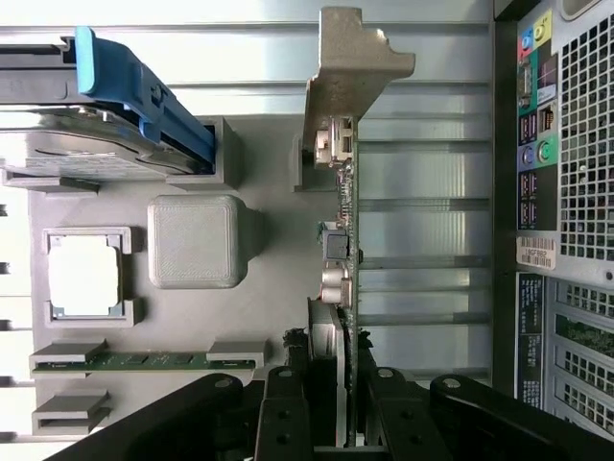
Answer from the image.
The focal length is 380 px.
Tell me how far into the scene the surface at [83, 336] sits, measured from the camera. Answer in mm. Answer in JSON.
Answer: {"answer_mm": 251}
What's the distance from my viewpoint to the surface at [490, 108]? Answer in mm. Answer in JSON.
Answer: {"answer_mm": 246}
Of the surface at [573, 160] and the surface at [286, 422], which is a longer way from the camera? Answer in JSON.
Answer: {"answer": "surface at [573, 160]"}
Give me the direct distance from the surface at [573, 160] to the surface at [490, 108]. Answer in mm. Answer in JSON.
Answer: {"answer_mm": 72}
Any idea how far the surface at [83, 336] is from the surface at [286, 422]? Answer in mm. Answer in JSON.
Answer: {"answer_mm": 224}
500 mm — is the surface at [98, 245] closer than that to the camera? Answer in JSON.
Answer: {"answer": true}
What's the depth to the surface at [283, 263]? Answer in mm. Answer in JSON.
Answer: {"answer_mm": 255}
